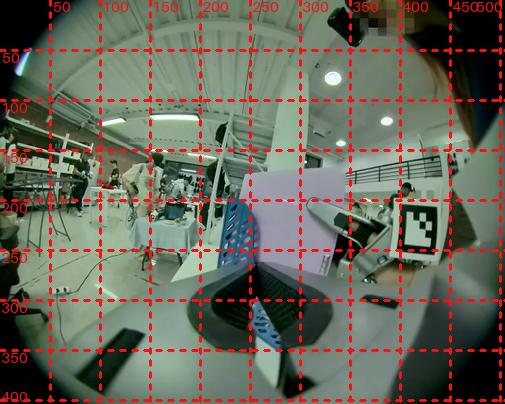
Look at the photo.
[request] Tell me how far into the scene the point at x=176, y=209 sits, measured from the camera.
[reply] 137.0 cm.
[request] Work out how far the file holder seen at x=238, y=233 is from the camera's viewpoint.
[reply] 27.2 cm.
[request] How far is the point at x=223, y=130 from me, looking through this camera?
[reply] 105.7 cm.
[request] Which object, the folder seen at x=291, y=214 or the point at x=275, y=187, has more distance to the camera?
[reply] The point at x=275, y=187.
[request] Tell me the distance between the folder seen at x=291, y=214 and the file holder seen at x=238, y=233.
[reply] 13.1 cm.
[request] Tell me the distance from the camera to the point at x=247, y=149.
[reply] 177.3 cm.
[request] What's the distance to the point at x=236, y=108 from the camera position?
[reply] 208.0 cm.
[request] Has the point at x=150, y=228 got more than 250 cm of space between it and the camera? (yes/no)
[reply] No.
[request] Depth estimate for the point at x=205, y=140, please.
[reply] 370.1 cm.
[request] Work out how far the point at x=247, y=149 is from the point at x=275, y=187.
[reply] 173.1 cm.
